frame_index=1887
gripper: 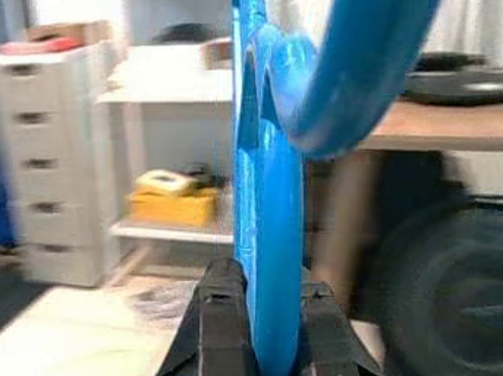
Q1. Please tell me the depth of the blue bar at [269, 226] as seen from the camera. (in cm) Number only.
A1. 6.8

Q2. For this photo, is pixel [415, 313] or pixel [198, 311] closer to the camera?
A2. pixel [198, 311]

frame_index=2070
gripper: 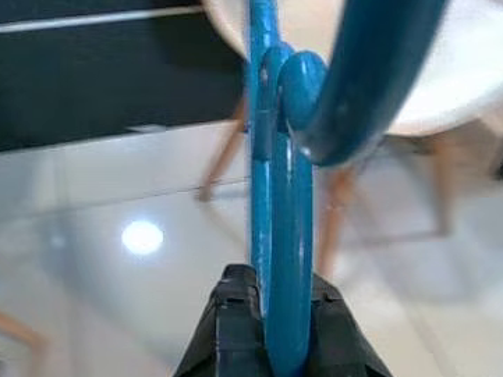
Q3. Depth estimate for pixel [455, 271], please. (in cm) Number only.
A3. 105.5

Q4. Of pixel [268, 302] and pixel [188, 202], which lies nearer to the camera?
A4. pixel [268, 302]

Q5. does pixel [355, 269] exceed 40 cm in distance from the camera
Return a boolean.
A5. True

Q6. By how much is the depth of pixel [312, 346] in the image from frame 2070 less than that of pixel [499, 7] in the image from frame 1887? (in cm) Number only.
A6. 123.1

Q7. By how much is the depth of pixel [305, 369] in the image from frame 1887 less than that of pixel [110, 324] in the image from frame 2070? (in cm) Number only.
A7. 86.2

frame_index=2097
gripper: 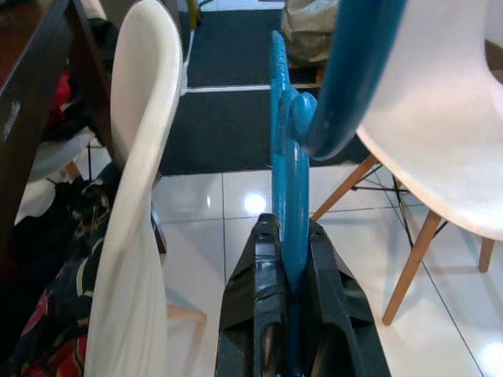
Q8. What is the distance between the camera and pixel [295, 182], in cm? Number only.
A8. 7.0

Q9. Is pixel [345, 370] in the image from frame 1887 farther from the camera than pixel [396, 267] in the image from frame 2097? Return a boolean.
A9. False

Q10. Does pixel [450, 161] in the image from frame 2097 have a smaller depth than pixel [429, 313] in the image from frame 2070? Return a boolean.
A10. True

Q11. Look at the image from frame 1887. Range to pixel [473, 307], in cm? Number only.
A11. 87.4

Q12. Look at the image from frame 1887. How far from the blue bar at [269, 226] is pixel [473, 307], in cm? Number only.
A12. 87.9

